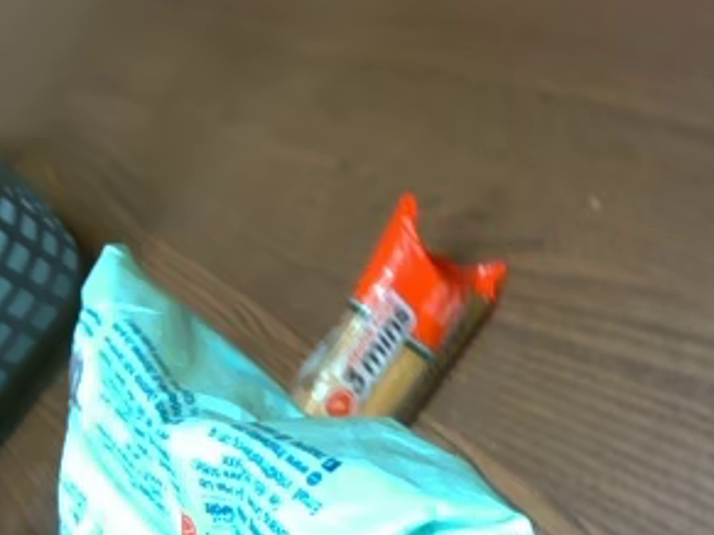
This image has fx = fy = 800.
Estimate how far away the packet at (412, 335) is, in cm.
44.8
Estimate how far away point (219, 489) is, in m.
0.115
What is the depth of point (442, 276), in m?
0.430
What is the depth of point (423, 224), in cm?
51.1
